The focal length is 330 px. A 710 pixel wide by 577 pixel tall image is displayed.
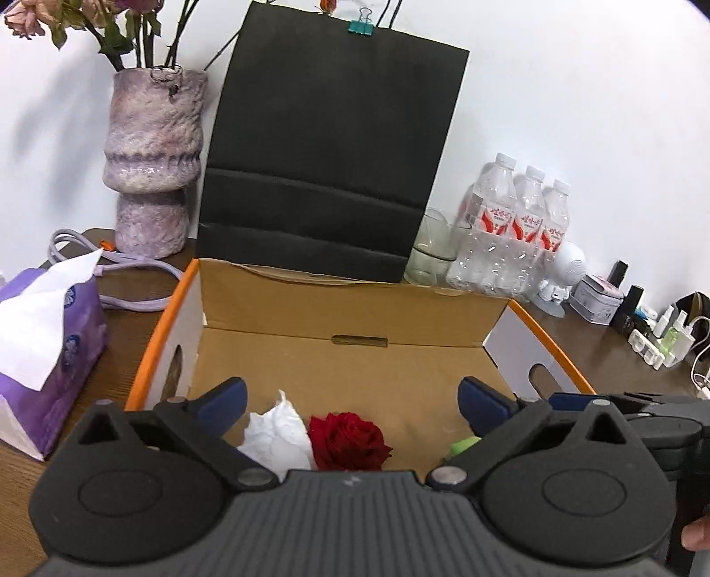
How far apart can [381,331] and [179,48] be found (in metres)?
0.467

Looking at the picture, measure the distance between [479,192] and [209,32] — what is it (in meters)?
0.456

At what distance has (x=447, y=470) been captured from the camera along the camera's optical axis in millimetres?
62

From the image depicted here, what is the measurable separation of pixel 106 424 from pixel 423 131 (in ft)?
1.188

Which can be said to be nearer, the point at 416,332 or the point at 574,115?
the point at 416,332

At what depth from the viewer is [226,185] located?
12.84 inches

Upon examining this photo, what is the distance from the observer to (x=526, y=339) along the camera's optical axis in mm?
309

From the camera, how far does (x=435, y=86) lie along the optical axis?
29.6cm

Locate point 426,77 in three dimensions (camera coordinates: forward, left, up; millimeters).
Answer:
(292, -77, 236)

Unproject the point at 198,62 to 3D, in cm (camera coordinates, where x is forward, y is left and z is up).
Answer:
(32.8, 21.2, 32.1)

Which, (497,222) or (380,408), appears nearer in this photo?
(380,408)

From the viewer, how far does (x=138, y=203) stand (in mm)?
324

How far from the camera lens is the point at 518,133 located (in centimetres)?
43.2

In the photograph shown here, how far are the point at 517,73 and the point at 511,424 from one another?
20.79 inches

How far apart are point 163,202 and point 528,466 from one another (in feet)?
1.374

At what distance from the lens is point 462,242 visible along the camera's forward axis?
47.5 centimetres

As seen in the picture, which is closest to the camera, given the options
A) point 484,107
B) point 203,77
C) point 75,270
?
point 75,270

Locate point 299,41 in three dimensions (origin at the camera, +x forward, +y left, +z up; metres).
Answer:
(0.266, 0.057, 0.269)

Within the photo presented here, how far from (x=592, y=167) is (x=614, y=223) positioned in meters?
0.152

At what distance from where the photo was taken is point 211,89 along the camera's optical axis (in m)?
0.341

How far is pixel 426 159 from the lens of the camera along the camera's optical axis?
336 millimetres

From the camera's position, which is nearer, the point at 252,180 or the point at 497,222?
the point at 252,180

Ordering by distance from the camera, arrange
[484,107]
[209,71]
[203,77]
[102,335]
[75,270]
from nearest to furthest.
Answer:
[75,270]
[102,335]
[203,77]
[209,71]
[484,107]
